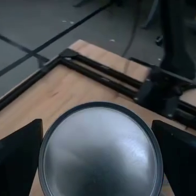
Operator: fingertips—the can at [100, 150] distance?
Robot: 14 mm
